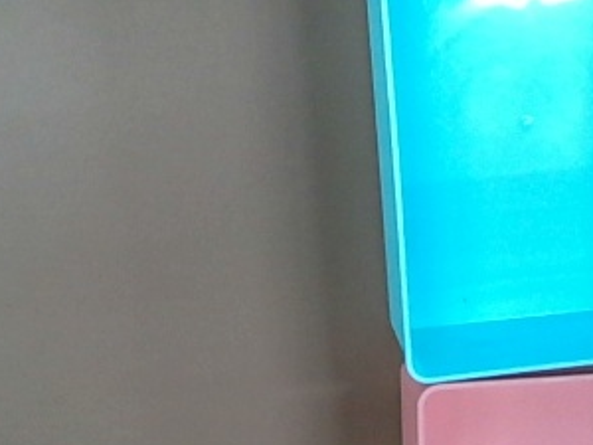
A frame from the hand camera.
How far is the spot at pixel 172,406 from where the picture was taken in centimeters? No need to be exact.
Relative to the camera, the spot at pixel 172,406 sits at a depth of 60 cm.
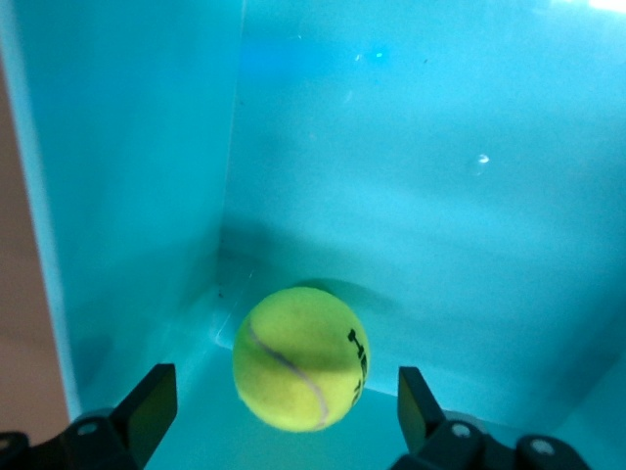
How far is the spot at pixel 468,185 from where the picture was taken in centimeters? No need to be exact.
Relative to the camera, the spot at pixel 468,185 sits at a depth of 17 cm.
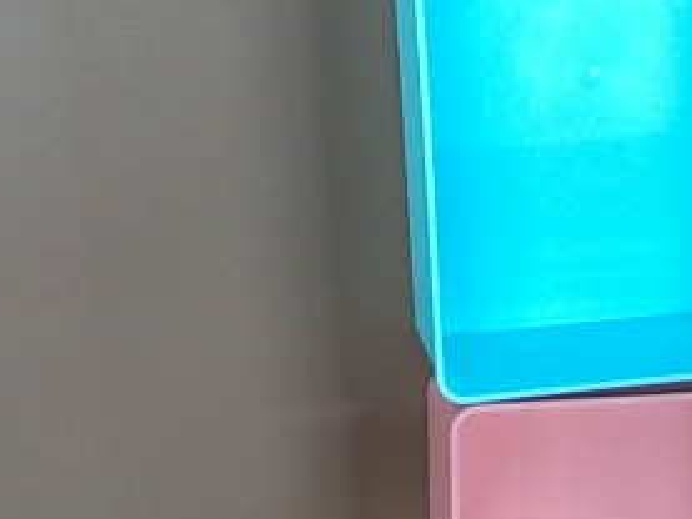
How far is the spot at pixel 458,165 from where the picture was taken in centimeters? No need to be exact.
Relative to the camera, the spot at pixel 458,165 sits at a depth of 60 cm.
